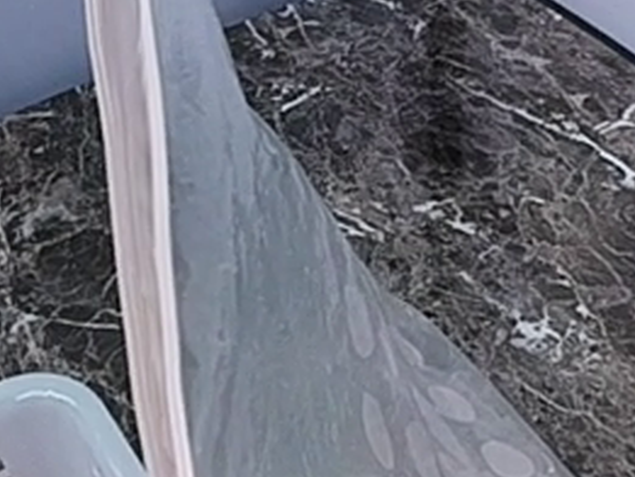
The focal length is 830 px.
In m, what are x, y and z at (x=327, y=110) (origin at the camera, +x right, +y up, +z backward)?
(0.008, 0.094, -0.614)

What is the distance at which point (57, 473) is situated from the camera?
340mm

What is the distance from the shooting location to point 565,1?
2.370ft

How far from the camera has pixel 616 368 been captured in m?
0.442

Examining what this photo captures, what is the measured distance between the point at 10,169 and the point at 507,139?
36.6 centimetres

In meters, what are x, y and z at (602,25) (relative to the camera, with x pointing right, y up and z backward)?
(0.253, 0.184, -0.691)

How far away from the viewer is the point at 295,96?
63.2 centimetres

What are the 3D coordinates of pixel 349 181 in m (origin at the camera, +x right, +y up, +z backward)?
(0.021, 0.038, -0.559)

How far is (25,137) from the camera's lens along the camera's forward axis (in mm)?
625

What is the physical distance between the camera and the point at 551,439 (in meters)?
0.415

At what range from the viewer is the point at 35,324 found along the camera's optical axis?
19.24 inches

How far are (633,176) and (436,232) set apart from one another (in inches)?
5.88

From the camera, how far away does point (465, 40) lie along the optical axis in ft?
2.191

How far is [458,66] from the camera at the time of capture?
0.644 m
